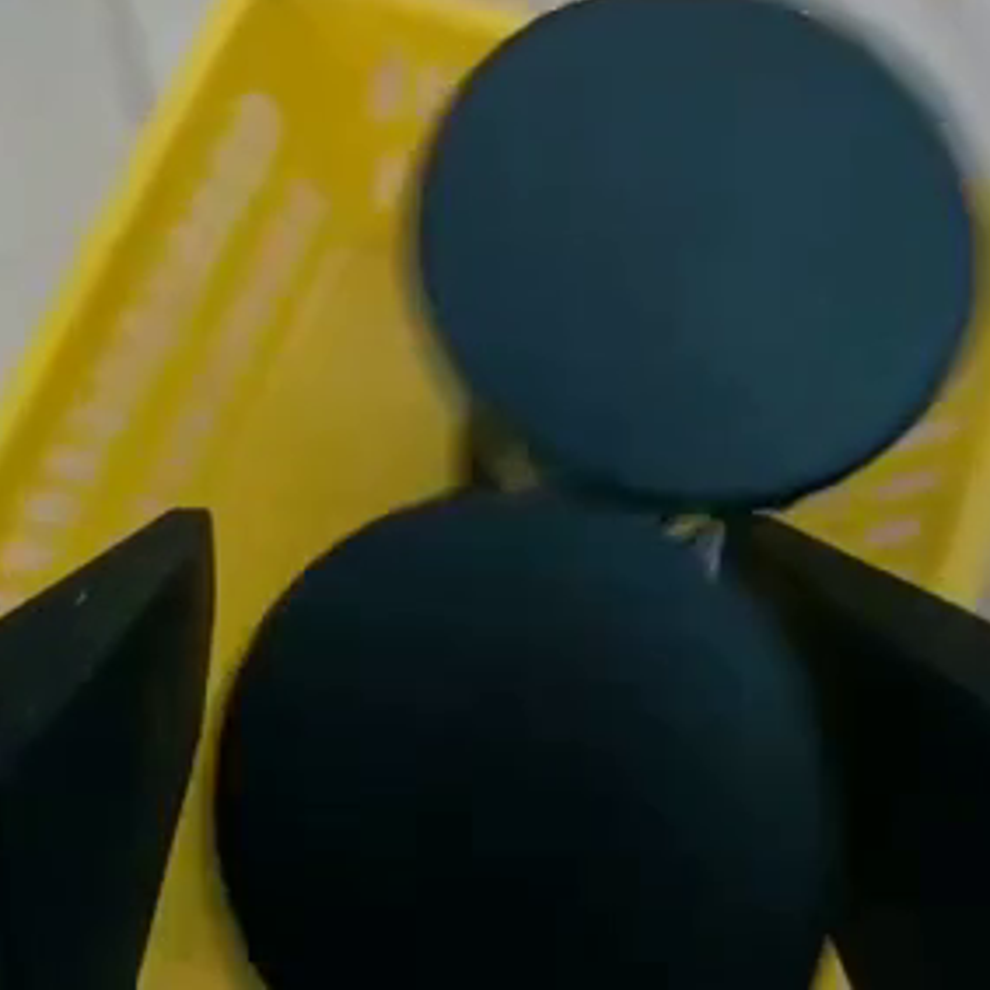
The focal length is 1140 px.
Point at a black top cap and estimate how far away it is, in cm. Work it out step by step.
Position in the image: (697, 222)
Edge pixels: (421, 246), (974, 246)
Apparent size = 974 - 421 = 553 px
Physical size ~ 4.3 cm
Depth = focal length * physical size / apparent size = 1140 * 4.3 / 553 = 8.9 cm
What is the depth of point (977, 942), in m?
0.069
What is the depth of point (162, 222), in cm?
15.5
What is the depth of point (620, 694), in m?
0.080
